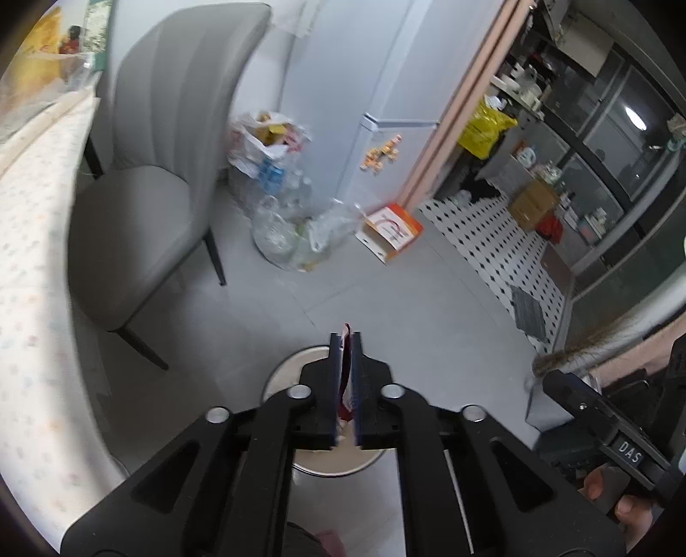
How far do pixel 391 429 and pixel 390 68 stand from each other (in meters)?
0.83

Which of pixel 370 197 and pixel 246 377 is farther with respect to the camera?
pixel 370 197

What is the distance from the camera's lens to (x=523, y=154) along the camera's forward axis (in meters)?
1.97

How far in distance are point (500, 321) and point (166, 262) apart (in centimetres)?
148.9

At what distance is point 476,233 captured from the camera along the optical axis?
163.0 centimetres

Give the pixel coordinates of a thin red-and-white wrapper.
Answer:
(344,385)

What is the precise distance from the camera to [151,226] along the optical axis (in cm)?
46.5

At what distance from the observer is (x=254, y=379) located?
2.531 feet

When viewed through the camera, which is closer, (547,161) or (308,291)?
(308,291)

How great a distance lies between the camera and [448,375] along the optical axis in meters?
0.99

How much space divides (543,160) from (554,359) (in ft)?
6.75

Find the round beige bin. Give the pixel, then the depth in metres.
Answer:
(278, 372), 0.418 metres

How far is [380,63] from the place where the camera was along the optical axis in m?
0.59

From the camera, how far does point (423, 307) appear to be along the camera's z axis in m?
1.14

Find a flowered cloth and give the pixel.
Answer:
[30,257]

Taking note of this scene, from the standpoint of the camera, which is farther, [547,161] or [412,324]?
[547,161]

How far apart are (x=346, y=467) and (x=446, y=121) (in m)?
1.22

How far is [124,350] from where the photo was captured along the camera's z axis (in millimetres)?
652

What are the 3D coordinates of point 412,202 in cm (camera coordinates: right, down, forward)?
(35.9, -37.2, 129.4)

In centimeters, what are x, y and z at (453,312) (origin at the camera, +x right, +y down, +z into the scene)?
(52.8, 18.0, 117.9)
